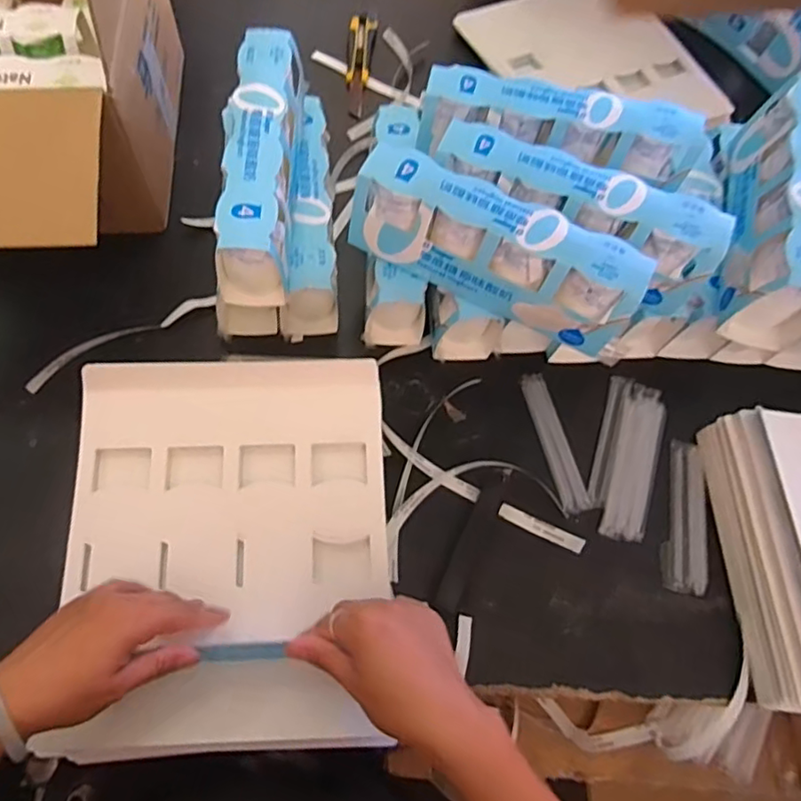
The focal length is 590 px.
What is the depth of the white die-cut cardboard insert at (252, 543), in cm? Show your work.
Edge pixels: (203, 363), (203, 754)
Actual size ≈ 33.2 cm
Apparent size = 754 − 363 = 391 px
Depth = focal length × actual size / apparent size = 590 × 33.2 / 391 = 50.1 cm
